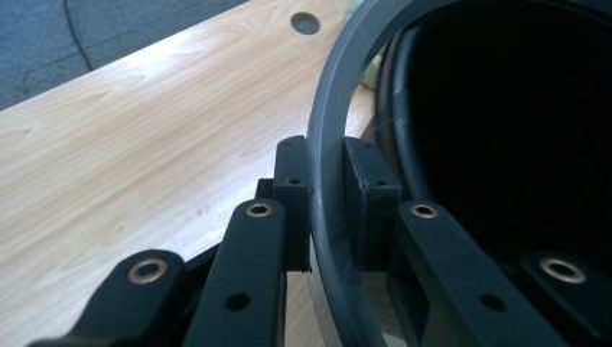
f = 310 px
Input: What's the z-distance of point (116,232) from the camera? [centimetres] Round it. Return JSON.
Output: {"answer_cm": 34}
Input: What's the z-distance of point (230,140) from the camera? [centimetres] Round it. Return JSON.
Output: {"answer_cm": 41}
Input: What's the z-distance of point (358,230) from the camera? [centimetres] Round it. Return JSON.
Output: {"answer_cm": 8}
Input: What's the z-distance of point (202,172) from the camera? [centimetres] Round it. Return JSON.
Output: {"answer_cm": 38}
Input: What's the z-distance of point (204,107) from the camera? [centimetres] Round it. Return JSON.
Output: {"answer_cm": 42}
